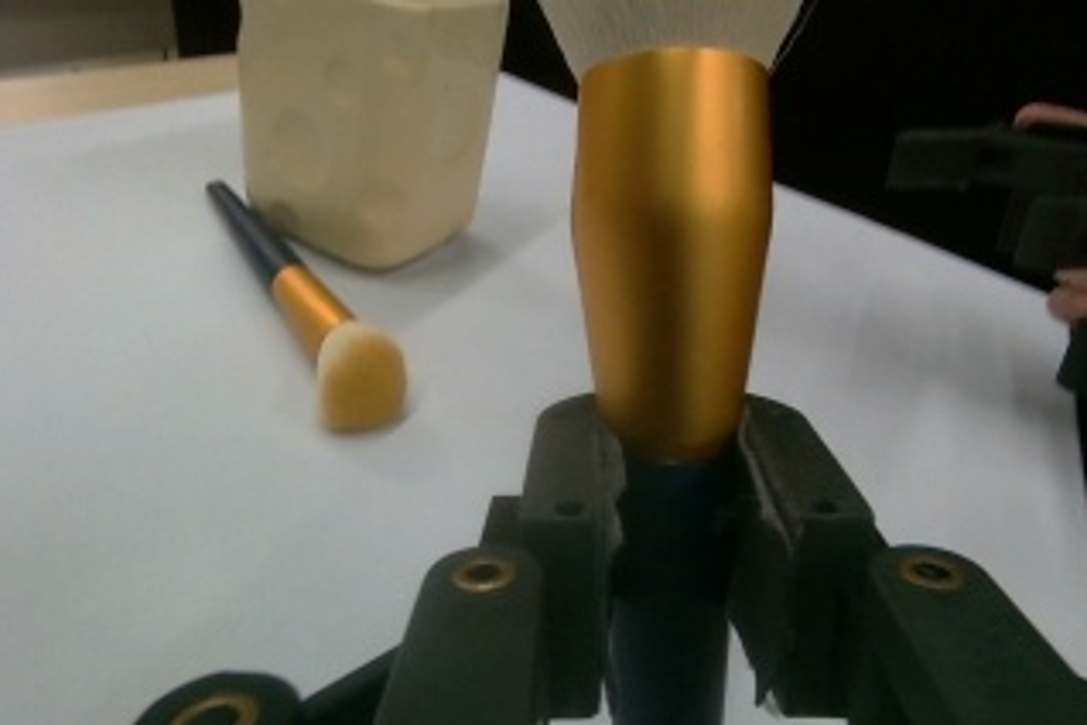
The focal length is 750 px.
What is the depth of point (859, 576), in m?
0.072
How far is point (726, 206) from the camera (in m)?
0.072
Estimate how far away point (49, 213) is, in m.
0.292
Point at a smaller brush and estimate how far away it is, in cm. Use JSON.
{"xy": [357, 350], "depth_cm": 23.3}
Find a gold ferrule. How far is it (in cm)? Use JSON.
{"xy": [671, 159], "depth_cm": 7.0}
